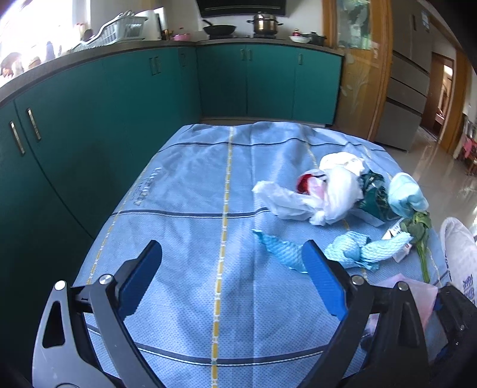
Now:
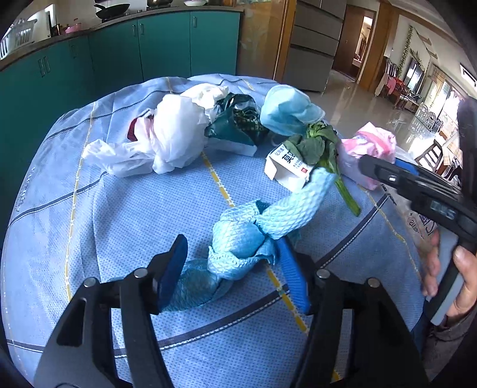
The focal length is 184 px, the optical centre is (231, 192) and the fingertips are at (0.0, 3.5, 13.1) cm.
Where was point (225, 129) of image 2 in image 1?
[370, 205]
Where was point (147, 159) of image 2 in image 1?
[308, 211]
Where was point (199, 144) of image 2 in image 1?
[348, 210]
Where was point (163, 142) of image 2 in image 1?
[333, 206]
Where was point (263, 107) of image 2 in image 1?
[390, 189]
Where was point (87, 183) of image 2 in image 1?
[240, 211]
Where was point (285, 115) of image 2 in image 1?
[406, 202]
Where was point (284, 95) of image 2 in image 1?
[412, 189]
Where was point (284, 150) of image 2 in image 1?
[398, 227]
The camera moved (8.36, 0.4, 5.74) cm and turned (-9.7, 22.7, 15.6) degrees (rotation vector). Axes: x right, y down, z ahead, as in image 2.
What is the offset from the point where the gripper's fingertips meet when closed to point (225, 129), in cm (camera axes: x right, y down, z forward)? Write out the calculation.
In image 1: (370, 205)
Lens distortion: too large to triangulate
Estimated depth ≈ 15.1 cm
Right of the camera ≈ -0.5 cm
Down from the camera ≈ -5.4 cm
From the fingertips = (right, down, depth) - fingertips = (-0.5, -5.4, 15.1) - (0.0, 3.5, 13.1) = (-0.5, -8.9, 2.0) cm
Would closing now pinch that exact spot? no
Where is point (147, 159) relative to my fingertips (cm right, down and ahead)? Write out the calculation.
In image 1: (308, 211)
Lens distortion: too large to triangulate
Estimated depth ≈ 15.5 cm
Right of the camera ≈ -7.7 cm
Down from the camera ≈ -3.0 cm
From the fingertips = (right, down, depth) - fingertips = (-7.7, -3.0, 15.5) - (0.0, 3.5, 13.1) = (-7.7, -6.5, 2.4) cm
Would closing now pinch that exact spot? no
